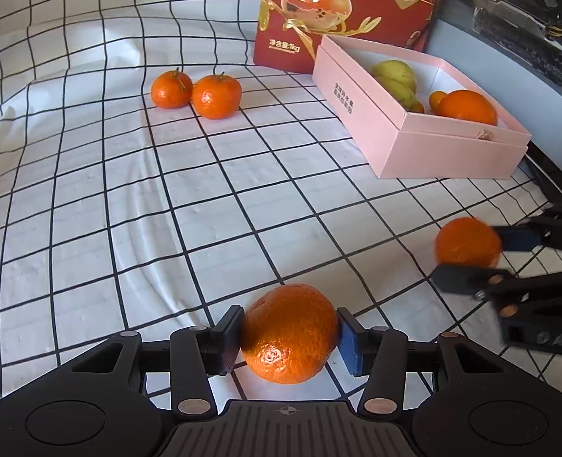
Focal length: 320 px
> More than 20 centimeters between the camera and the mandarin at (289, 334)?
No.
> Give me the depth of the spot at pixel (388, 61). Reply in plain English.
Seen from the camera, the spot at pixel (388, 61) lies at a depth of 32.5 centimeters.
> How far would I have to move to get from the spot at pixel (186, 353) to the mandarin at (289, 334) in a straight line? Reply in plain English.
The spot at pixel (186, 353) and the mandarin at (289, 334) are 4.7 centimeters apart.
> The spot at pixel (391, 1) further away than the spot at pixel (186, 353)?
Yes.
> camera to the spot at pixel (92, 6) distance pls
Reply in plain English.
Measured from the camera, the spot at pixel (92, 6) is 27.1 centimeters away.
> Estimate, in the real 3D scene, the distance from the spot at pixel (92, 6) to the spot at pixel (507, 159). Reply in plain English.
A string stretched from the spot at pixel (92, 6) to the spot at pixel (507, 159) would measure 53.1 centimeters.
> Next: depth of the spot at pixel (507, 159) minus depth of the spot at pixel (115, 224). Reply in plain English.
The spot at pixel (507, 159) sits deeper in the scene than the spot at pixel (115, 224), by 8.2 centimeters.
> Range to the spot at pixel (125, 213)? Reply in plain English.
The distance from the camera to the spot at pixel (125, 213) is 20.5 centimeters.
